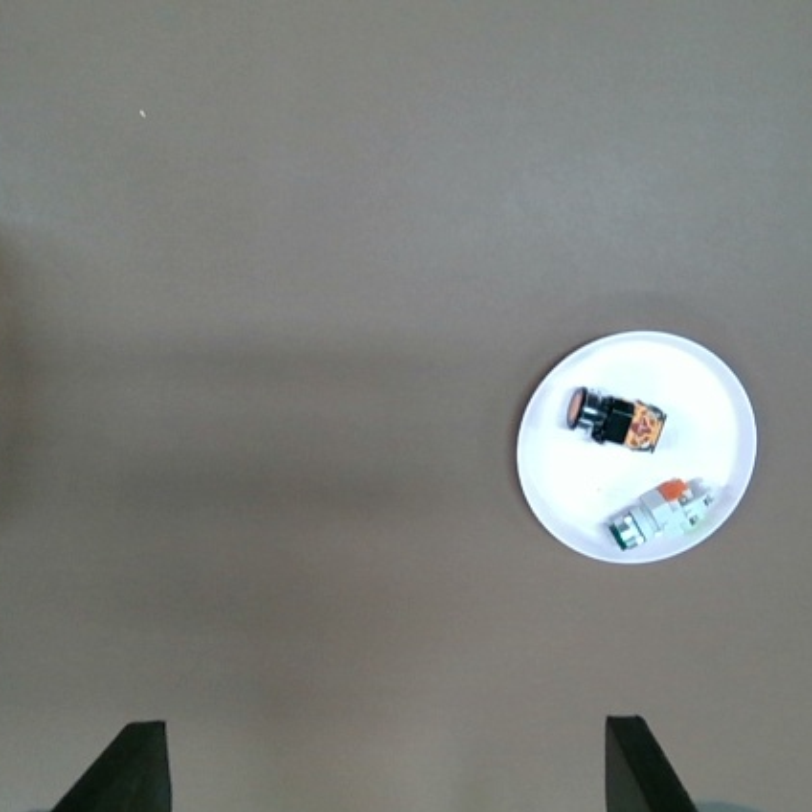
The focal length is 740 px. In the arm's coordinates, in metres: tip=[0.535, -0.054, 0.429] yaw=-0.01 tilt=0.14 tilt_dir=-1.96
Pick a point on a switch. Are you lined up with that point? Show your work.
Switch: at (613, 414)
Where the gripper would land: (443, 406)
Offset right in the picture ≈ 0.129 m
Offset up in the picture ≈ -0.002 m
Picture right, in the arm's axes = (cos(yaw), sin(yaw)) = (cos(-0.01), sin(-0.01)) = (1.000, -0.010)
Picture up, in the arm's axes = (-sin(yaw), cos(yaw)) = (0.010, 1.000)
Move = offset right · picture right + offset up · picture up = 0.129 · (1.000, -0.010) + (-0.002) · (0.010, 1.000) = (0.129, -0.003) m
New position = tip + move = (0.535, -0.054) + (0.129, -0.003) = (0.664, -0.057) m
Distance to move = √(0.129² + (-0.003)²) = 0.129 m
Lined up (within 0.02 m)? 0.129 ≥ 0.02, so no
